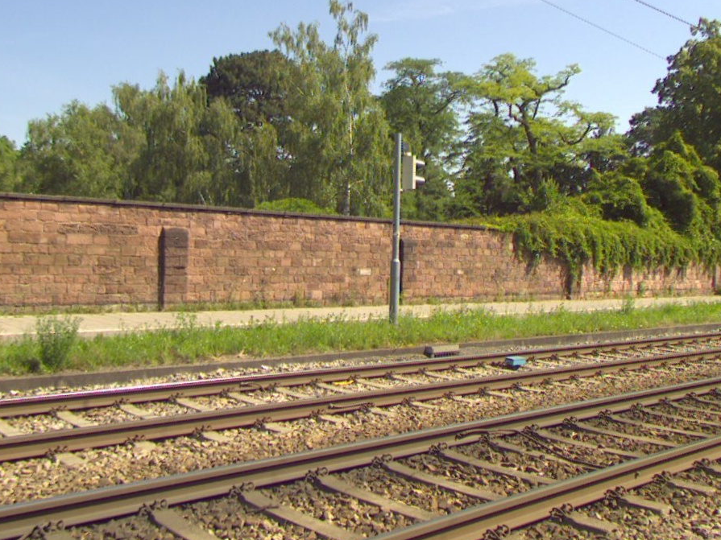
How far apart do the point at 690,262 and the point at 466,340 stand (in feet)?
74.9

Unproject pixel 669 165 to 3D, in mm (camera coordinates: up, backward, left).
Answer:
(4051, -33279, -12390)

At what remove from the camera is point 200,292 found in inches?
641

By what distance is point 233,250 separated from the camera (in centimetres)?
1685

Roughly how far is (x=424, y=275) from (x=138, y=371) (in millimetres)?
13003

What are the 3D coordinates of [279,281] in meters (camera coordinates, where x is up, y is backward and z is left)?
(-0.25, -17.78, 1.82)

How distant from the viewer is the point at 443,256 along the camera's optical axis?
2165 cm

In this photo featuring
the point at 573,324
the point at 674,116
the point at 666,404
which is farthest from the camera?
the point at 674,116

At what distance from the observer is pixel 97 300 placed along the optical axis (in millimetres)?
14679

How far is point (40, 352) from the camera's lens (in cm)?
844

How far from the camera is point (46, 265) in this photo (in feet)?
45.9

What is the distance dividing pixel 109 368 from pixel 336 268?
34.7 ft

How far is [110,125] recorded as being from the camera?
6402 cm

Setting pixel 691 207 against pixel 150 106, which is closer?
pixel 691 207

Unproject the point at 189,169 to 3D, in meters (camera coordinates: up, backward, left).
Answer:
(5.86, -47.62, 10.34)

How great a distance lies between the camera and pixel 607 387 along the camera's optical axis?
32.4 feet

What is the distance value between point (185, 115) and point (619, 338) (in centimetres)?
3625

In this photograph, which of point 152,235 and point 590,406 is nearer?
point 590,406

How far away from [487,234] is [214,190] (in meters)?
27.3

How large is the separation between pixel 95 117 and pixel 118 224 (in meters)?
52.5

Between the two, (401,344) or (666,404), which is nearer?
(666,404)

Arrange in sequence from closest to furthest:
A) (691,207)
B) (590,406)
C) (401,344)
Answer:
(590,406)
(401,344)
(691,207)

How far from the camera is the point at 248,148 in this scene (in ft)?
160
